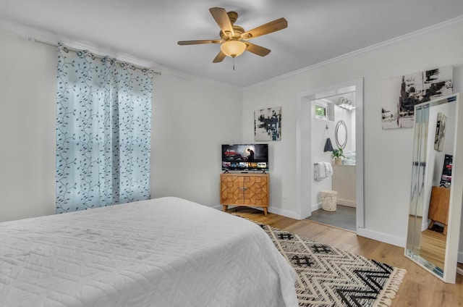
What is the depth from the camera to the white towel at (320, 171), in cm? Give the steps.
Opposite edges: (319, 162), (319, 180)
Physical size parallel to the image plane ≈ 37.2 cm
Apparent size = 180 - 162 = 18 px
Focal length ≈ 220 px
Distance from the camera = focal length * physical size / apparent size = 220 * 37.2 / 18 = 454.7 cm
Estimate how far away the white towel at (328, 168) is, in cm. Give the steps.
Opposite edges: (327, 161), (330, 176)
Physical size parallel to the image plane ≈ 30.3 cm
Apparent size = sqrt((330 - 327)^2 + (176 - 161)^2) = 15 px
Distance from the camera = focal length * physical size / apparent size = 220 * 30.3 / 15 = 444.4 cm
